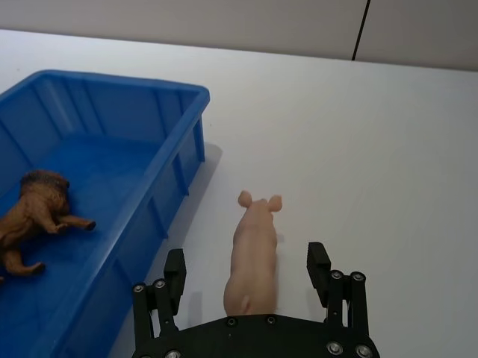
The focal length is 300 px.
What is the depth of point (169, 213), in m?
0.24
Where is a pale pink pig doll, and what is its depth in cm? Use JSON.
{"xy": [254, 253], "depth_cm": 17.2}
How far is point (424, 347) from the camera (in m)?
0.18
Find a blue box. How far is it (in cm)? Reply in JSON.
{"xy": [112, 79], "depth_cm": 27.4}
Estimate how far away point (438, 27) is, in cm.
41.0
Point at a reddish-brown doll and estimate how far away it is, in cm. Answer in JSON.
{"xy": [33, 212], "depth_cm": 20.7}
